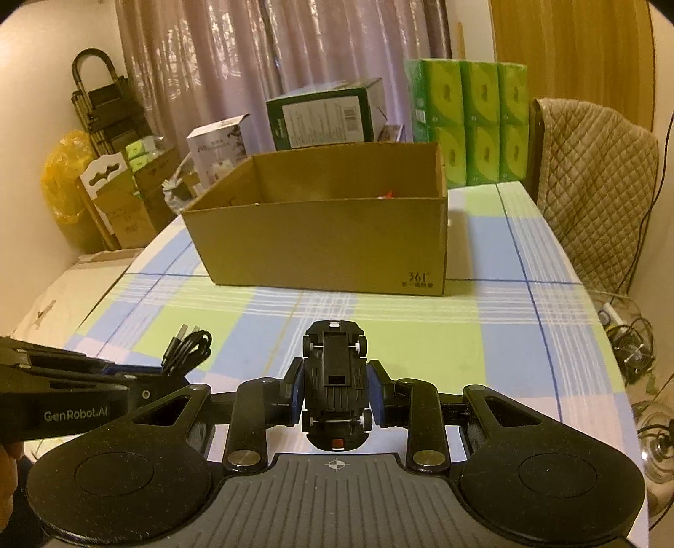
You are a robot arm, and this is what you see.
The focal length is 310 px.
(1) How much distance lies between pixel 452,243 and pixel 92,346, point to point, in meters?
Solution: I'd say 0.585 m.
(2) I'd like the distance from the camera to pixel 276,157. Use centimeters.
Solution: 50.8 cm.
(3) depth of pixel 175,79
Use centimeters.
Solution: About 131.8 cm from the camera.
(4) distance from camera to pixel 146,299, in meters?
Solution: It's about 0.460 m away.
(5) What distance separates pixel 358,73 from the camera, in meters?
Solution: 1.238 m.
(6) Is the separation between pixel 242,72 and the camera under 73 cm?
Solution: No.
